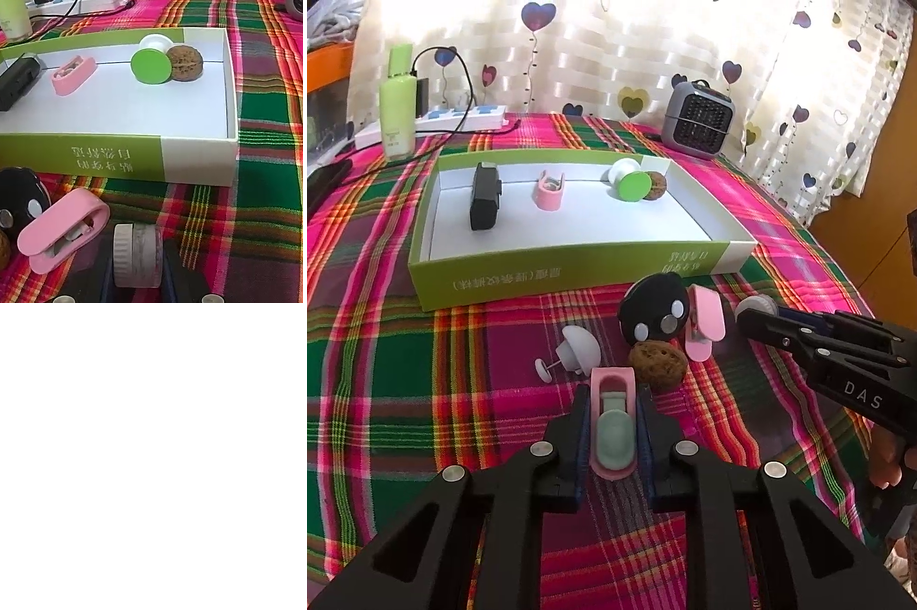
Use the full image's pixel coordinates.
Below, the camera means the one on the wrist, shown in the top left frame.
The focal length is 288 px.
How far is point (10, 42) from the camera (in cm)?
39.6
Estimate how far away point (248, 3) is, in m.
0.37
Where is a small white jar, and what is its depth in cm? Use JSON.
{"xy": [137, 257], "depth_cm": 10.8}
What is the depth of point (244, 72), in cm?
22.8
